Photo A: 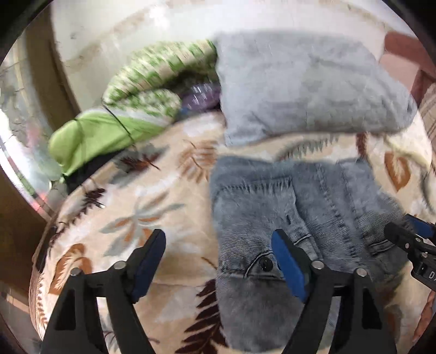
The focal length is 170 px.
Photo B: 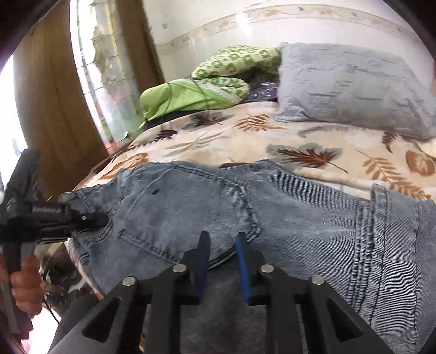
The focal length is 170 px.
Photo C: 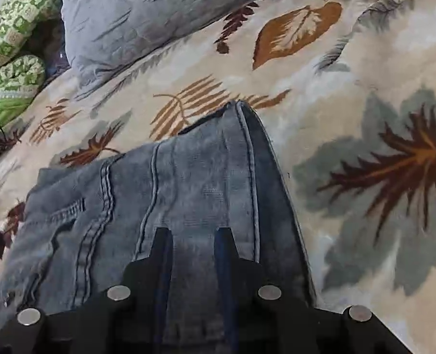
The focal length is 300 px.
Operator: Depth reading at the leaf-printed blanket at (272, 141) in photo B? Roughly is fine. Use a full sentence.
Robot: From where the picture was taken, the leaf-printed blanket at (272, 141) in photo B is about 325 mm away.
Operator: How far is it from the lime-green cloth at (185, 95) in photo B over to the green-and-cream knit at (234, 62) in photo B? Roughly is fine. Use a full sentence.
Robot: As the crow flies, the lime-green cloth at (185, 95) in photo B to the green-and-cream knit at (234, 62) in photo B is 227 mm.
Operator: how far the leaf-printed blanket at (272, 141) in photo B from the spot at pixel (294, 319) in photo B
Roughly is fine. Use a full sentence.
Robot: Measured point to point, the leaf-printed blanket at (272, 141) in photo B and the spot at pixel (294, 319) in photo B are 328 mm apart.
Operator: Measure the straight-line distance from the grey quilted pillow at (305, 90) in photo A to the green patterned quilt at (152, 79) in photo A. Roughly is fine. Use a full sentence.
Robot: The estimated distance from the green patterned quilt at (152, 79) in photo A to the grey quilted pillow at (305, 90) in photo A is 394 mm.
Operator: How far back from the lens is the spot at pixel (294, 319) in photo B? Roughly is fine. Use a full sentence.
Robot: The spot at pixel (294, 319) in photo B appears at a camera distance of 44 mm.
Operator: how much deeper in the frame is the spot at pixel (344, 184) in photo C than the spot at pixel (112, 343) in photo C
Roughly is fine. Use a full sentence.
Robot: The depth of the spot at pixel (344, 184) in photo C exceeds that of the spot at pixel (112, 343) in photo C by 117 mm.
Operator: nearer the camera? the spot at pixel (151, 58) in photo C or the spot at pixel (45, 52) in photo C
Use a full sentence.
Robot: Of the spot at pixel (151, 58) in photo C and the spot at pixel (45, 52) in photo C, the one in front from the camera's view is the spot at pixel (151, 58) in photo C.
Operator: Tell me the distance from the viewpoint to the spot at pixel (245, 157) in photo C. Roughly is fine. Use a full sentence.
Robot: Seen from the camera, the spot at pixel (245, 157) in photo C lies at a depth of 179 mm.
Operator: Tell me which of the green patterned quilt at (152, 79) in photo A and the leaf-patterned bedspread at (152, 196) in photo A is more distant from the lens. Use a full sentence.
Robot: Of the green patterned quilt at (152, 79) in photo A and the leaf-patterned bedspread at (152, 196) in photo A, the more distant from the viewpoint is the green patterned quilt.
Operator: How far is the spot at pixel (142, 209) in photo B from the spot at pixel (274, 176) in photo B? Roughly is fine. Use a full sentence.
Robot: Measured point to point, the spot at pixel (142, 209) in photo B and the spot at pixel (274, 176) in photo B are 154 mm apart.
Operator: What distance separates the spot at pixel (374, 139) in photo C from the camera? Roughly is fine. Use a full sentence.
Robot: The photo places the spot at pixel (374, 139) in photo C at a depth of 191 mm.
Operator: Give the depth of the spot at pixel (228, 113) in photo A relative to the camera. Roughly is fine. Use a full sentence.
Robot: The distance between the lens and the spot at pixel (228, 113) in photo A is 365 mm.
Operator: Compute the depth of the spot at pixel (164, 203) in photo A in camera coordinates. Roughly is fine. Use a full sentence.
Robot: The camera is separated from the spot at pixel (164, 203) in photo A by 274 mm.
